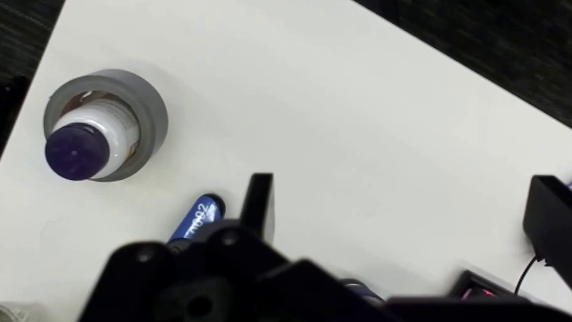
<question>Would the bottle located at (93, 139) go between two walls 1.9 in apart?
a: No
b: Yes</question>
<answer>a</answer>
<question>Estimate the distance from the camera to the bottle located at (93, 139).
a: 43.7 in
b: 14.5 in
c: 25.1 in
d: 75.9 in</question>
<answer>b</answer>
